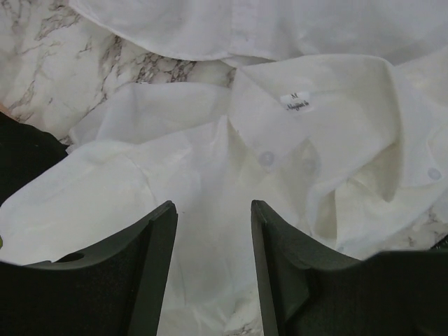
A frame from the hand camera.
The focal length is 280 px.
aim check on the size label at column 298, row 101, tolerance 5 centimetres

No.

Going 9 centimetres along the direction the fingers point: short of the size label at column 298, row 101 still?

Yes.

